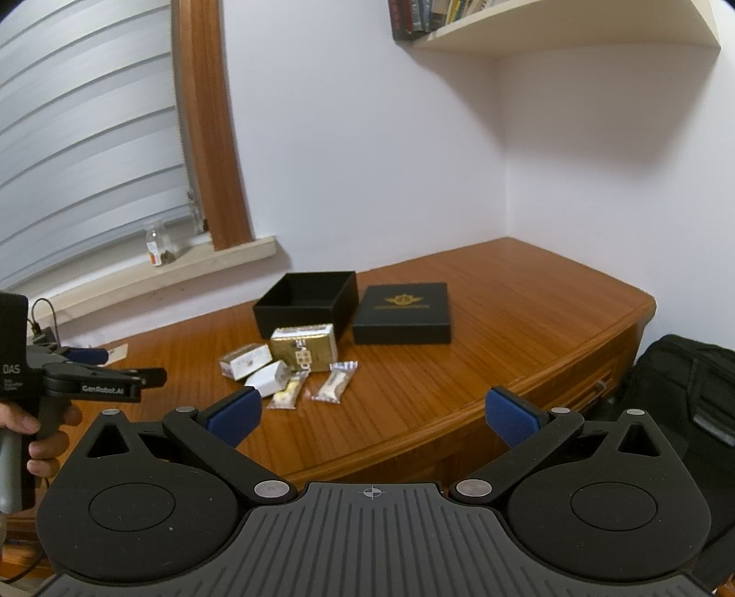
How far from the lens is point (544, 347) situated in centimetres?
40.8

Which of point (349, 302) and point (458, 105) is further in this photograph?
point (458, 105)

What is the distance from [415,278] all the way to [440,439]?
0.37m

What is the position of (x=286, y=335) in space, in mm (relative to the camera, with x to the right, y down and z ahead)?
(-104, 37, 408)

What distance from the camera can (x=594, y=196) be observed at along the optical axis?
0.54m

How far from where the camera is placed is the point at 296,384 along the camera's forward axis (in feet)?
1.27

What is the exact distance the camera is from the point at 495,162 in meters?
0.73

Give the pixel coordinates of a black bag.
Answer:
(685,408)

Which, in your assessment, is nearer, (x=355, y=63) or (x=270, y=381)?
(x=270, y=381)

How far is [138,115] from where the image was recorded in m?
0.47

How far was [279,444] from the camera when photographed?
0.32 m

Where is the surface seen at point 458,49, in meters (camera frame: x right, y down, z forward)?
(0.179, -0.532, 0.557)

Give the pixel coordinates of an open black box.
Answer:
(307, 303)

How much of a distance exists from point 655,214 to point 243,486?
2.163ft

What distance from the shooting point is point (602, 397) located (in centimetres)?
44.7

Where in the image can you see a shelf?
(551, 23)

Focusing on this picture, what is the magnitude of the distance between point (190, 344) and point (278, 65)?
0.51 meters

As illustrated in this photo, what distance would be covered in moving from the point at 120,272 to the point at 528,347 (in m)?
0.74

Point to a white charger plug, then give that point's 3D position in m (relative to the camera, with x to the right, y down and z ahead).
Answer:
(268,378), at (-0.116, 0.082, 0.368)

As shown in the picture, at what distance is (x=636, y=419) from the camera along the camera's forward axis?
0.221 ft
